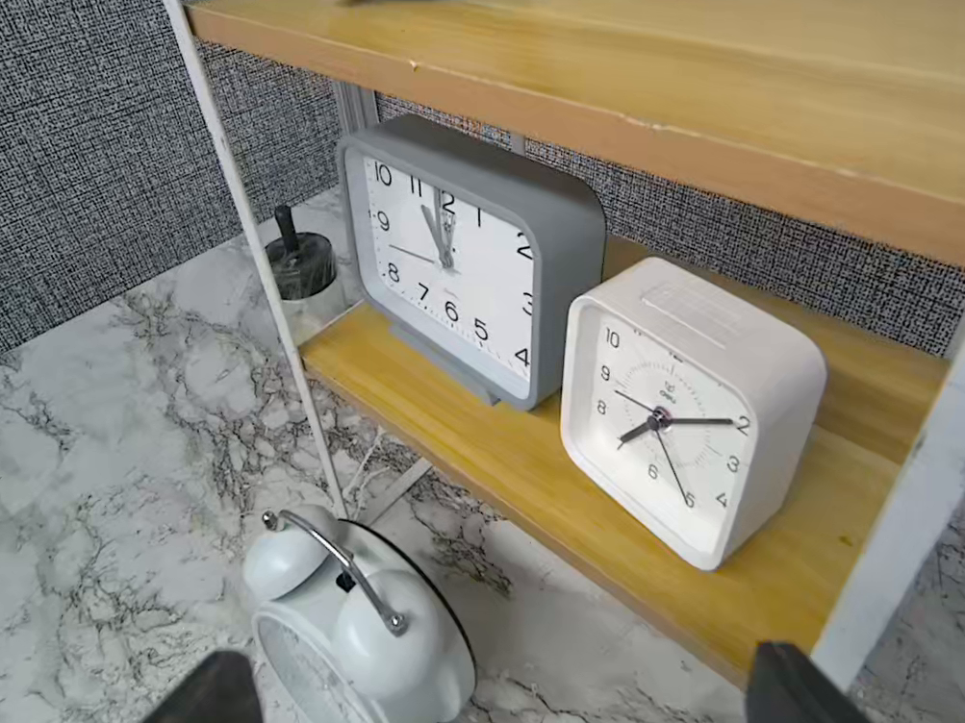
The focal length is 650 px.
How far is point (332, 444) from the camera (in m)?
0.540
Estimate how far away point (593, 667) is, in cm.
38.9
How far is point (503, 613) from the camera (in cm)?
42.0
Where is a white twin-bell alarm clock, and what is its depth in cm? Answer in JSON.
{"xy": [361, 634], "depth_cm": 28.2}
